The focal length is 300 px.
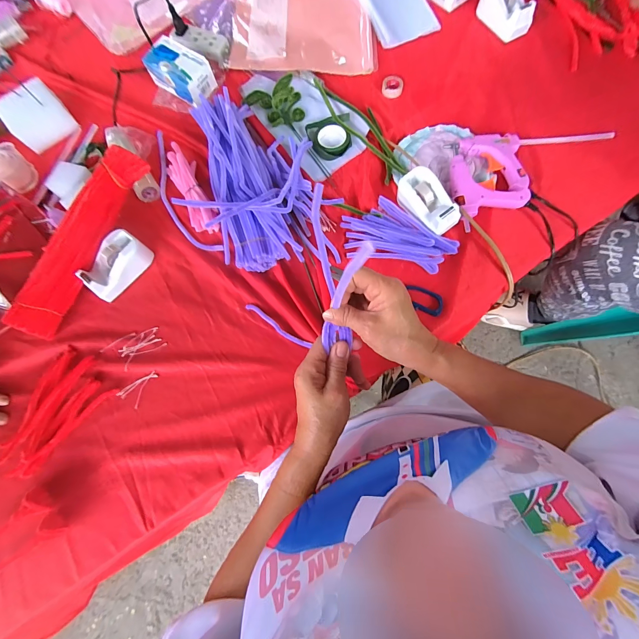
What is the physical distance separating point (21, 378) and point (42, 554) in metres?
0.248

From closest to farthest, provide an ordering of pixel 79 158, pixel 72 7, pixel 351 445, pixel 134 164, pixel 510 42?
pixel 351 445 → pixel 134 164 → pixel 79 158 → pixel 510 42 → pixel 72 7

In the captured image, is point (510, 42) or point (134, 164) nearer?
point (134, 164)

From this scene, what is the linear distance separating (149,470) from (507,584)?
433 mm

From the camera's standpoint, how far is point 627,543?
0.129m

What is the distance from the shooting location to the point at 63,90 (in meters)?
0.596

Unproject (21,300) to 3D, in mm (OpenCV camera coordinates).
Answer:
(-413, -27, 418)

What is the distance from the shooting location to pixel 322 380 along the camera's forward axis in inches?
12.11

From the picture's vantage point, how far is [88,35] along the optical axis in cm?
62.6

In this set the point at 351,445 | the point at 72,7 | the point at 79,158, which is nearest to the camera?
the point at 351,445

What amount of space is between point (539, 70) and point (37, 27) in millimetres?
1019

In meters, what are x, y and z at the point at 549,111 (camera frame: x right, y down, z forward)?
(0.418, -0.378, 0.548)

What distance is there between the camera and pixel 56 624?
483 mm

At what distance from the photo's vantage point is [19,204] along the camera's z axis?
1.685ft

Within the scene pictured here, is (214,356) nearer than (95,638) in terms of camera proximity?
Yes

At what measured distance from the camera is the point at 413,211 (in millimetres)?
476

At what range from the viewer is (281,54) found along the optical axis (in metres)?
0.568

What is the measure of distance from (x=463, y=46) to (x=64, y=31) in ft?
2.670

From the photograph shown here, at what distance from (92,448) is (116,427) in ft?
0.136

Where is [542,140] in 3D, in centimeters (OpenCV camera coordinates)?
(39.4, -31.7, 53.3)

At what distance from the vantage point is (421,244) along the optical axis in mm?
461

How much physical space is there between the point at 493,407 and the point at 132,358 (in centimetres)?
47.7

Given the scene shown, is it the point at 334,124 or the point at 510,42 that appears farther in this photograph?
the point at 510,42
